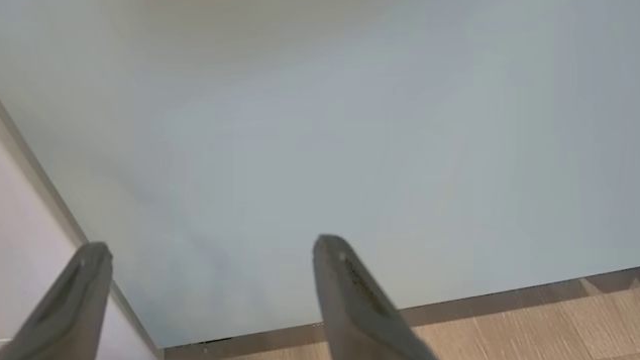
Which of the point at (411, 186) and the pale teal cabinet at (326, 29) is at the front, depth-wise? The pale teal cabinet at (326, 29), it seems.
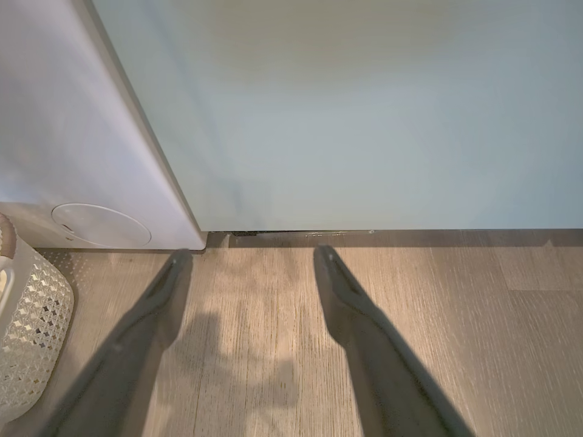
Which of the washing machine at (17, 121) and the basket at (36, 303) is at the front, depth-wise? The washing machine, it seems.
